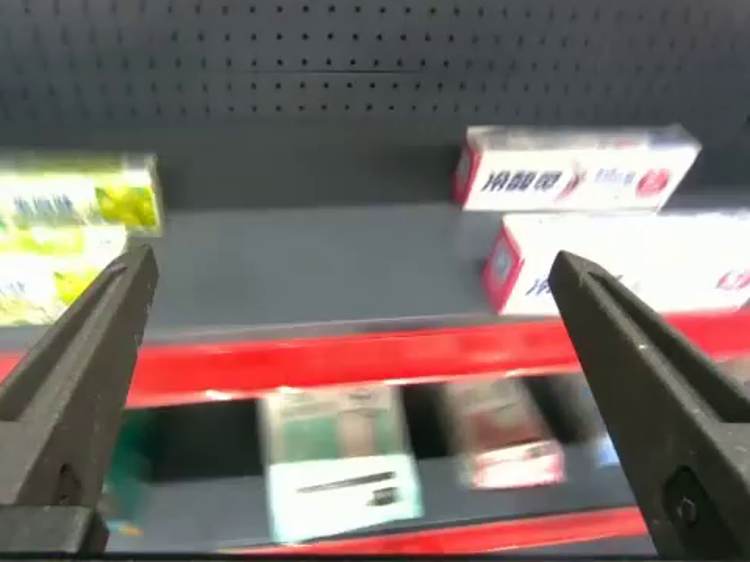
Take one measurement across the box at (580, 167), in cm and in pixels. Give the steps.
Actual span ≈ 20.1 cm
Edges: (456, 169), (689, 167)
Apparent span = √((689 − 456)² + (169 − 167)²) = 233 px
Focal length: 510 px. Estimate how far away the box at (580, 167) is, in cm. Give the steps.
Distance = focal length × actual span / apparent span = 510 × 20.1 / 233 = 44.0 cm
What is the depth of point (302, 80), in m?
0.504
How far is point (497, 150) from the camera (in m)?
0.407
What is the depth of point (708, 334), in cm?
37.2
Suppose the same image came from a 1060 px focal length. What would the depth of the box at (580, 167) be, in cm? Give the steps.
Distance = focal length × actual span / apparent span = 1060 × 20.1 / 233 = 91.4 cm
